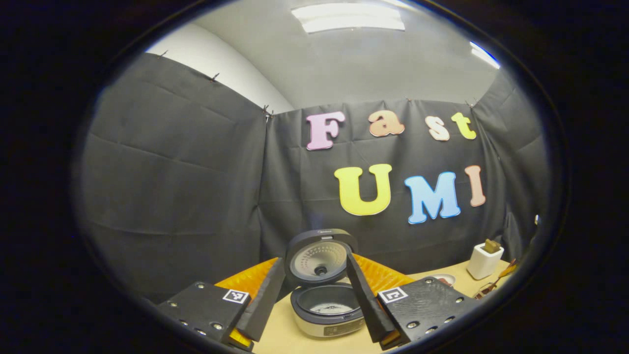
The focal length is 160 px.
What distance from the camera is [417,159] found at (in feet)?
2.83

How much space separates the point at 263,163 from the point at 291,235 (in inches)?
25.99

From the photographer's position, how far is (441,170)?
0.79 meters

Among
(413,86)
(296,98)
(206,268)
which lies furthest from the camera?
(296,98)

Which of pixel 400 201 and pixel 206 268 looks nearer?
pixel 206 268

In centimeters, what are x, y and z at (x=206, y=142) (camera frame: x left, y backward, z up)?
(66.5, -77.6, 25.3)

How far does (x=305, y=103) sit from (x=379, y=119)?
269.9cm

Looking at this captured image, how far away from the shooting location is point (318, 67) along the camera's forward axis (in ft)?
6.83

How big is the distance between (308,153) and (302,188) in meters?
0.30

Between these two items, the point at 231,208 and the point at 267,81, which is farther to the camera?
the point at 267,81

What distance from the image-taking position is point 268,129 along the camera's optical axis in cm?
135.2

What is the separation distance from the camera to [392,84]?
2.17 metres

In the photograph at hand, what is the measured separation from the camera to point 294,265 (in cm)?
39.6

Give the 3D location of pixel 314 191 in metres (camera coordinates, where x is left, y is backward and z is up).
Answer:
(-0.003, -1.007, -0.091)

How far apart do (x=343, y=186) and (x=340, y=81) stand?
8.466 feet

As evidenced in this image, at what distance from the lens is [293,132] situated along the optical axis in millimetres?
1243

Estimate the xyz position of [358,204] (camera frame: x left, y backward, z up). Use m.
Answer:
(-0.260, -0.886, -0.172)

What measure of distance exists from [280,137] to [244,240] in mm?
945

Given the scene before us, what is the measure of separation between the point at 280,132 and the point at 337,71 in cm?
201.4

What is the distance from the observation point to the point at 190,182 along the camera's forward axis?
2.134ft

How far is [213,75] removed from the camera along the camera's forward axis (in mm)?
802

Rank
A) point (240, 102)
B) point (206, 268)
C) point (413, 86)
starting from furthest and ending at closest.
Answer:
point (413, 86) > point (240, 102) > point (206, 268)
